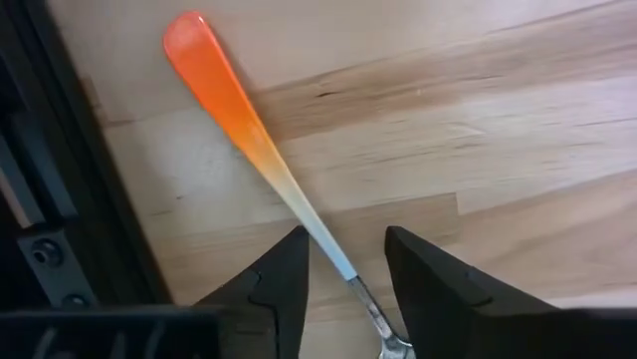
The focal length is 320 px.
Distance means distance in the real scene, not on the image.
Between the spot at (619, 296) and the spot at (240, 220), the distance is 0.13 meters.
Between the spot at (233, 237) and the spot at (563, 273), the distance is 0.11 meters.
Between the spot at (197, 225) and the spot at (292, 22), the distance is 0.07 meters.
Looking through the camera, the spot at (563, 273) is about 0.10 meters away.
The z-distance from the camera to the spot at (240, 220) is 0.11 meters.
Seen from the camera, of the spot at (292, 22) and the spot at (233, 237) the further one is the spot at (233, 237).
From the camera's viewpoint, the farther of the spot at (619, 296) and the spot at (604, 59) is the spot at (619, 296).
The spot at (197, 225) sits 0.11 meters from the camera.
